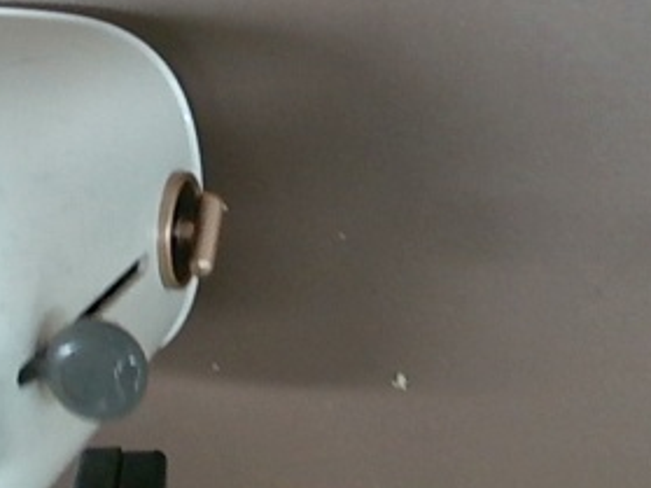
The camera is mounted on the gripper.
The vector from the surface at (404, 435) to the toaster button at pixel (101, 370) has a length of 7.0 inches.
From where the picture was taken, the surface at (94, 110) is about 10.1 inches away.
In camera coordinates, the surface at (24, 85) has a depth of 9.4 inches.
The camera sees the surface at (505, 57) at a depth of 12.0 inches.
